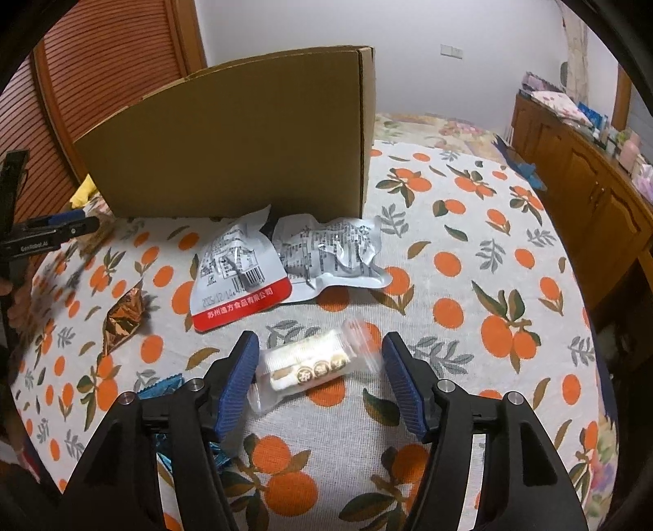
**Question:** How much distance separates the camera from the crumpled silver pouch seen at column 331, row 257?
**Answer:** 0.145 meters

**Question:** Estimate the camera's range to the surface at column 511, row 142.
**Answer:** 1.368 meters

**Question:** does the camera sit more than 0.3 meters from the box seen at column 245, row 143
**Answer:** no

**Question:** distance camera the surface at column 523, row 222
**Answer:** 0.173 meters

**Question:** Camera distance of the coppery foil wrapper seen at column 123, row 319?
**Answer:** 0.132 meters

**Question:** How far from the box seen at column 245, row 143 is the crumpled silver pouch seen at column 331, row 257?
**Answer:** 0.091 meters

